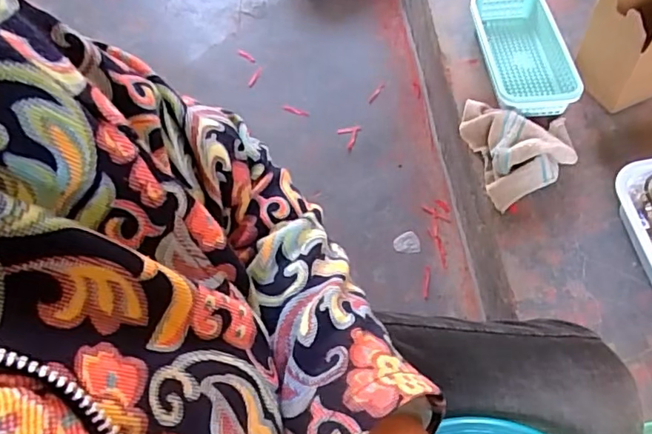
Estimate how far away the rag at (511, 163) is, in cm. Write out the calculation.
Edge pixels: (466, 100), (513, 205)
Real size ≈ 17.6 cm
Apparent size = sqrt((513 - 466)^2 + (205 - 100)^2) = 115 px
Focal length ≈ 520 px
Distance = focal length * real size / apparent size = 520 * 17.6 / 115 = 79.6 cm
